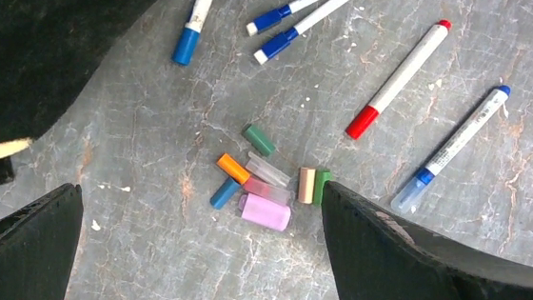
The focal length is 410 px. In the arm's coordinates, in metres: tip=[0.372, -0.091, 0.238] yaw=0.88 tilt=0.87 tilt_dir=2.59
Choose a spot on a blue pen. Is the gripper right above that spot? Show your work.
Blue pen: pixel (270, 18)
Where the gripper would land: (243, 154)
Gap right in the image: about 0.025 m
Gap up in the image: about 0.118 m
Image right, in the arm's axes = (cos(yaw), sin(yaw)) = (cos(0.88), sin(0.88)) = (0.637, 0.771)
Image up, in the arm's axes = (-sin(yaw), cos(yaw)) = (-0.771, 0.637)
Move = gap right * image right + gap up * image up = 0.025 * (0.637, 0.771) + 0.118 * (-0.771, 0.637) = (-0.075, 0.094) m
Goal = tip + move = (0.372, -0.091) + (-0.075, 0.094) = (0.297, 0.003) m
Length of the move = sqrt((-0.075)^2 + 0.094^2) = 0.120 m
Lined up (within 0.02 m)? 0.120 >= 0.02, so no
